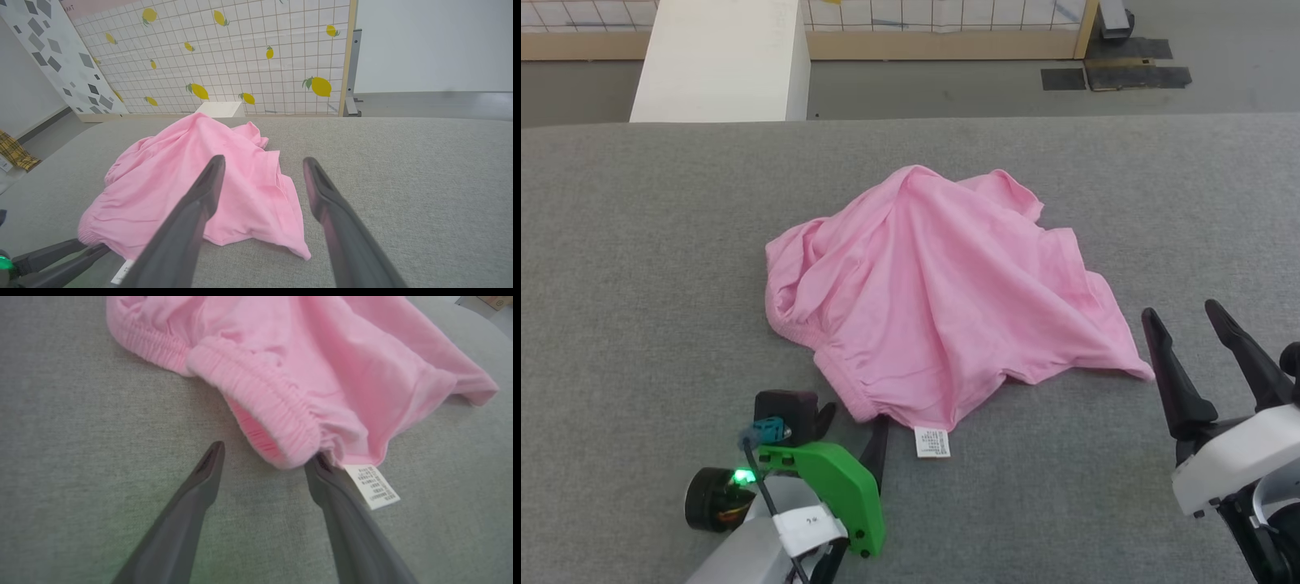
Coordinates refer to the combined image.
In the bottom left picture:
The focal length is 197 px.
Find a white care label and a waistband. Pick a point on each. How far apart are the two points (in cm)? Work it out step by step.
White care label: pixel (373, 486), depth ≈ 10.8 cm
Waistband: pixel (256, 395), depth ≈ 7.8 cm
Offset in the image plane ≈ 8.0 cm
Depth offset = 10.8 − 7.8 = 3.0 cm
Straight-line distance = √(offset in the image plane² + depth offset²) = √(8.0² + 3.0²) = 8.5 cm
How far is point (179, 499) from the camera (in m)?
0.070
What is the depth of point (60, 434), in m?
0.096
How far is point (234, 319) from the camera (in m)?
0.095
